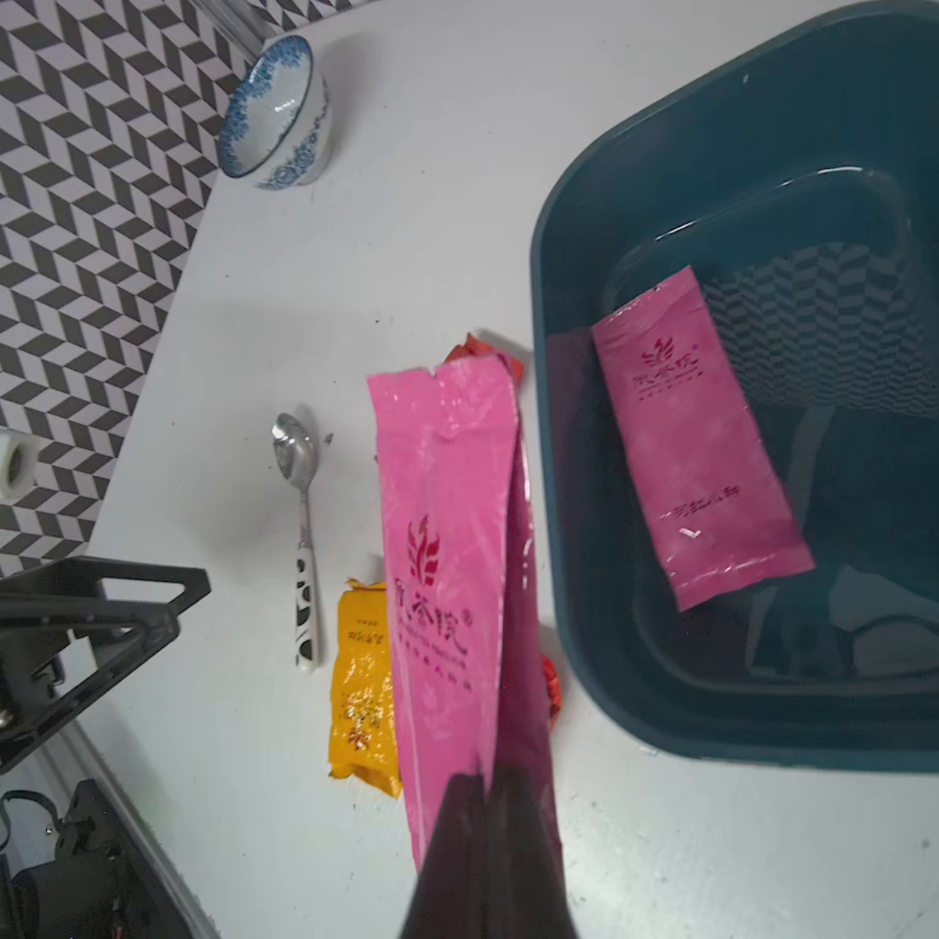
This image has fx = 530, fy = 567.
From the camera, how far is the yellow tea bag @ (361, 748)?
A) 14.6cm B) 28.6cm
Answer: B
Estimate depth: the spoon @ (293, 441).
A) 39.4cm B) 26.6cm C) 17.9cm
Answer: A
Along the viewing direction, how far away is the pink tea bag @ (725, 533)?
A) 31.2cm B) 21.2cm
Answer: B
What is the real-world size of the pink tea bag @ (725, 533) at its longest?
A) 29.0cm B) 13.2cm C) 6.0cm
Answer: B
